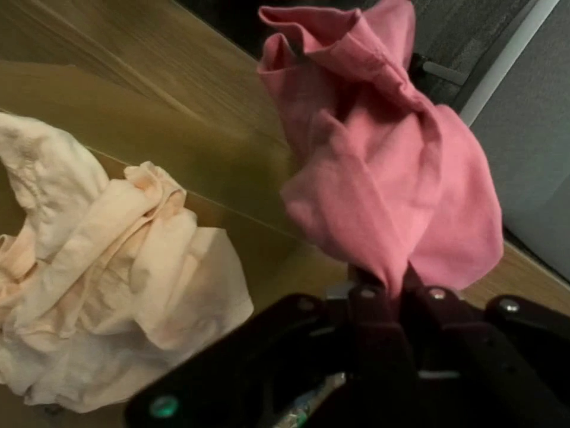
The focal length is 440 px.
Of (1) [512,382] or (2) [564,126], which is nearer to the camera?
(1) [512,382]

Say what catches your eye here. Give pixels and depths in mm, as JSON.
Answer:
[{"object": "pink t-shirt", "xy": [385, 179], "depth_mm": 148}, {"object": "peach t-shirt", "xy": [119, 285], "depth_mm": 335}]

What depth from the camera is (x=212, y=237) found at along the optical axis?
0.350 meters

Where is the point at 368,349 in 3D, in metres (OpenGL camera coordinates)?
(0.018, -0.029, -0.094)

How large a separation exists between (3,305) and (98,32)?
1.351ft

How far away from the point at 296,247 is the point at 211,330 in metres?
0.094

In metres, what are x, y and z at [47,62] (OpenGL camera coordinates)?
(-0.343, 0.220, -0.645)

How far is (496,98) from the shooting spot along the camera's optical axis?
0.222 metres

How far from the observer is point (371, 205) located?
14.2cm

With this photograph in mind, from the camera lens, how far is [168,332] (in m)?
0.323

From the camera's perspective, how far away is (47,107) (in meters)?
0.421

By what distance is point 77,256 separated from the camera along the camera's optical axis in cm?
31.7

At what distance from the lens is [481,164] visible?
0.515ft

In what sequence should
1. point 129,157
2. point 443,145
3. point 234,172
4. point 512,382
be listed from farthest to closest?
point 234,172
point 129,157
point 443,145
point 512,382

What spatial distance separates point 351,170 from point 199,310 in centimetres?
22.8

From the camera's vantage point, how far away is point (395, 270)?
0.455 feet

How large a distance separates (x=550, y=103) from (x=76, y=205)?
1.065ft

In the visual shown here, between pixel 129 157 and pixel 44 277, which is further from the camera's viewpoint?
pixel 129 157
